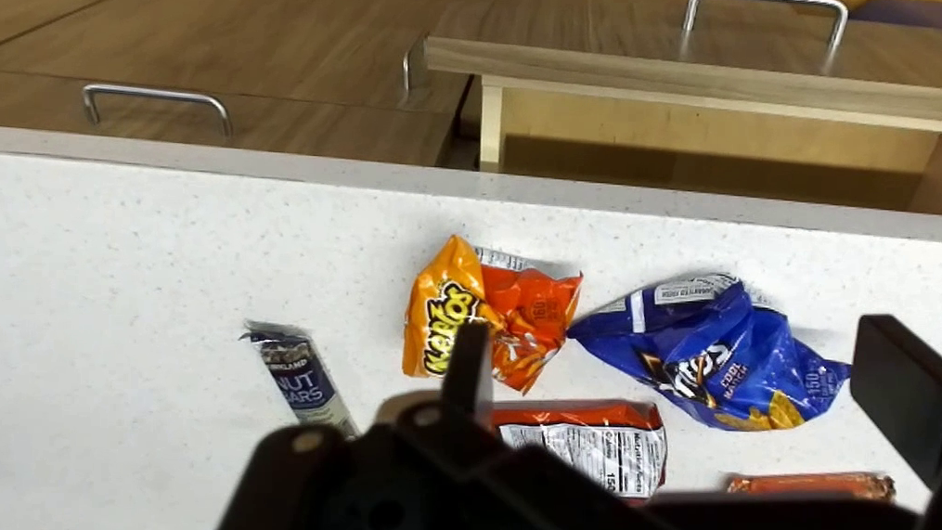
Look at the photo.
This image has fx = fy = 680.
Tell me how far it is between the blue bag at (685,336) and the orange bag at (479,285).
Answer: 12.5 centimetres.
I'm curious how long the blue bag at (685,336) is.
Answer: 13.4 centimetres.
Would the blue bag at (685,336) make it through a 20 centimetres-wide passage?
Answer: Yep.
